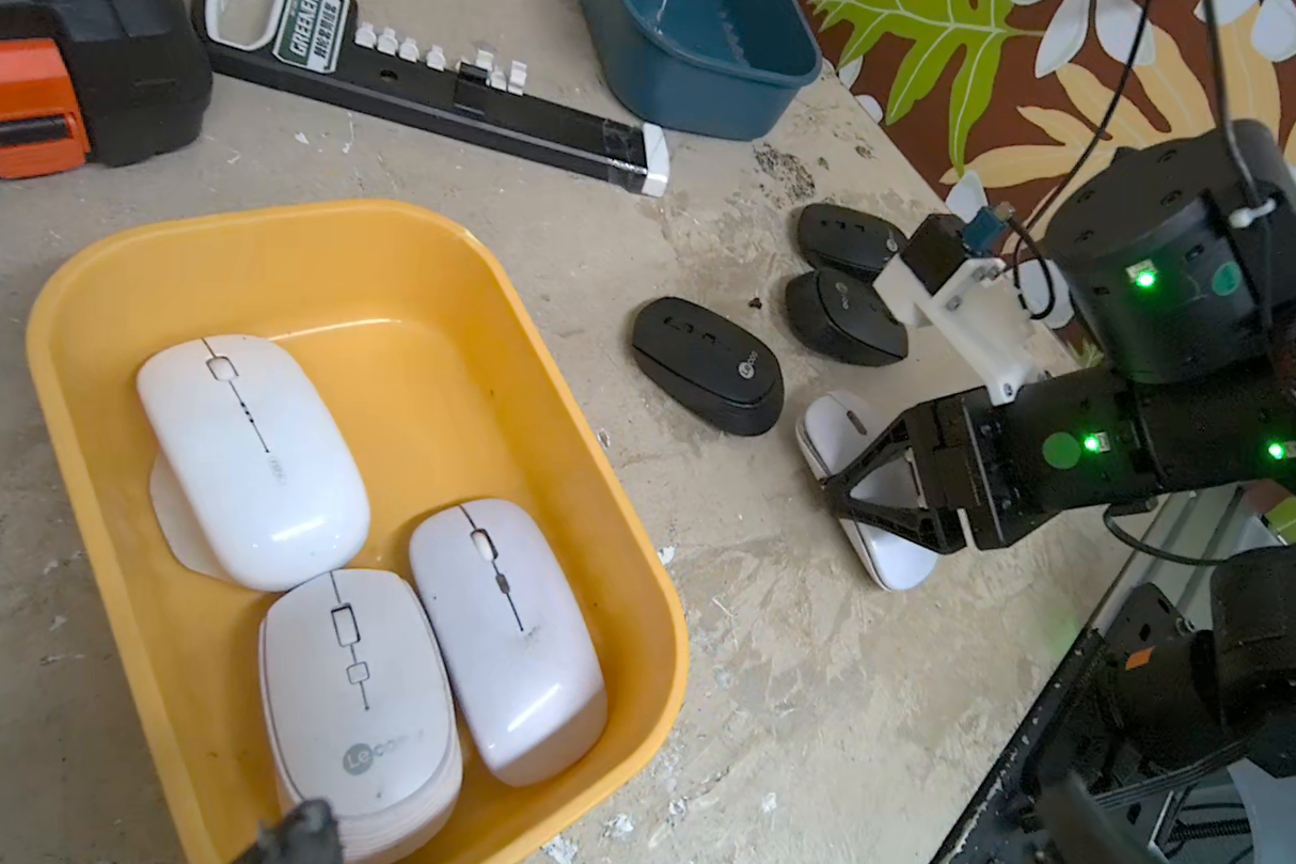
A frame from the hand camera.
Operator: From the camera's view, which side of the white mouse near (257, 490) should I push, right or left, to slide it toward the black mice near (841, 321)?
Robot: Left.
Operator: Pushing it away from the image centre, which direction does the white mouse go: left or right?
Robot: Left.
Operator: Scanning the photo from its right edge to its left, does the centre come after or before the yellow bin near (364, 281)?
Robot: Before.
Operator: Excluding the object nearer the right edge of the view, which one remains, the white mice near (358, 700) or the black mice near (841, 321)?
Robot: The white mice.
